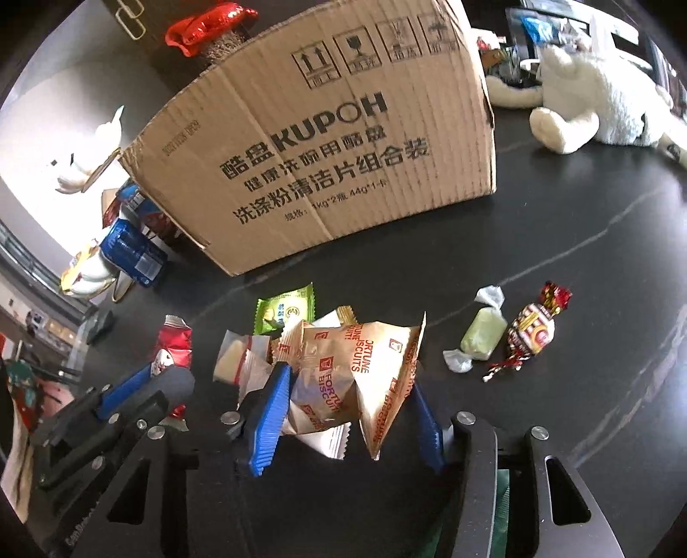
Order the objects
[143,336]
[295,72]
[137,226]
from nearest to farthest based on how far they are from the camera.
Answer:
[295,72]
[143,336]
[137,226]

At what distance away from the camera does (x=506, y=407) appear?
0.102m

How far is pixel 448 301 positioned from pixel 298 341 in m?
0.084

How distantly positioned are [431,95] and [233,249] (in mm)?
176

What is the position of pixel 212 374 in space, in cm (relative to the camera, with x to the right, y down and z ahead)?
(-10.7, 6.3, 18.4)

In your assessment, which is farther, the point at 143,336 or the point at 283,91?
the point at 143,336

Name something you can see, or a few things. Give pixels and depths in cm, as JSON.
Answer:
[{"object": "tan biscuit packets", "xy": [357, 364], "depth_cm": 9.6}]

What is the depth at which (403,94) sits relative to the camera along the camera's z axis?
10.5cm

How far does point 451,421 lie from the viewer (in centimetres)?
7.4

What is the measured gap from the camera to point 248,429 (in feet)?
0.231

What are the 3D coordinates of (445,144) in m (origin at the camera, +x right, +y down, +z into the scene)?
(0.058, -0.089, 0.129)

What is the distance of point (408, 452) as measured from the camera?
110mm

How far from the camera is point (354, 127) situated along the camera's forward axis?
122 mm

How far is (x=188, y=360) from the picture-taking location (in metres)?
0.116

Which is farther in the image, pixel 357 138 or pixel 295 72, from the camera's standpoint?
pixel 357 138

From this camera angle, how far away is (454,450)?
65mm

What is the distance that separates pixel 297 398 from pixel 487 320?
0.096 m

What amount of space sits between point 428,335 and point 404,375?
45 millimetres
